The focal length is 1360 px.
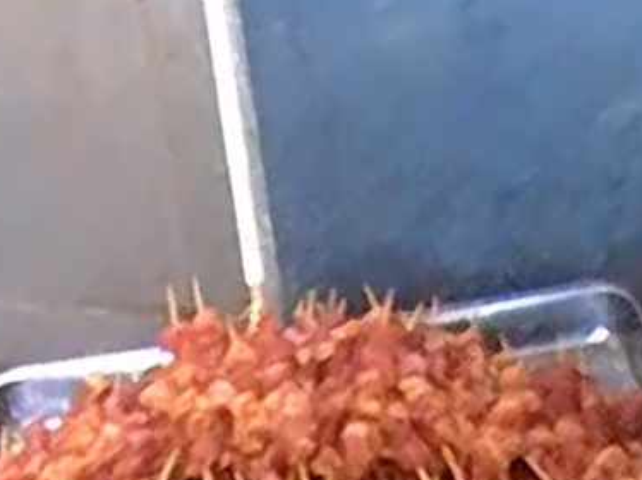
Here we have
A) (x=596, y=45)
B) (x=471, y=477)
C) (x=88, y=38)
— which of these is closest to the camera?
(x=471, y=477)

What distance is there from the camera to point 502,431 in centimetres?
74.3

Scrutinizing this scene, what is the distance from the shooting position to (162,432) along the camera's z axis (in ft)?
2.410

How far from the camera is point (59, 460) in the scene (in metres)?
0.762

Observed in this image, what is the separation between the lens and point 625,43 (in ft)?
3.678

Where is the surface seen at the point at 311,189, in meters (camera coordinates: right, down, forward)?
(-0.008, -0.045, 1.217)

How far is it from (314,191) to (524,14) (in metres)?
0.244

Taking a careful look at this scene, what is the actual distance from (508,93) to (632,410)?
41.7 cm

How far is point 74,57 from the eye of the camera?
4.412ft

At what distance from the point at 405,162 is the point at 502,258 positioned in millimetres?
118

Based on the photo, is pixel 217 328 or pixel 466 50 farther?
pixel 466 50

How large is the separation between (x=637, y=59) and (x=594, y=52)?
36mm

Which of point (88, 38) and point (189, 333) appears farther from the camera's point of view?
point (88, 38)

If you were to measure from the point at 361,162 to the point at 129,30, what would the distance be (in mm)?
269

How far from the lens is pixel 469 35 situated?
3.747ft

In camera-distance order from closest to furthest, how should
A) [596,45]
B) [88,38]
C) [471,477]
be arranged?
[471,477] → [596,45] → [88,38]

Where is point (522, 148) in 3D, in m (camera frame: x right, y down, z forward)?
(0.173, -0.079, 1.156)

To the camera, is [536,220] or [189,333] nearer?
[189,333]

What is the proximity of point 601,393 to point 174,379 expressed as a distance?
25.3 cm

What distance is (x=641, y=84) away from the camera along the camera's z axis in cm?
112.4

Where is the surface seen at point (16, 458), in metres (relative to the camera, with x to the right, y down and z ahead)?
(-0.174, 0.125, 0.790)

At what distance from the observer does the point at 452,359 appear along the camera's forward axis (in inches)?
30.70

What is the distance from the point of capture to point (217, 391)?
0.740m
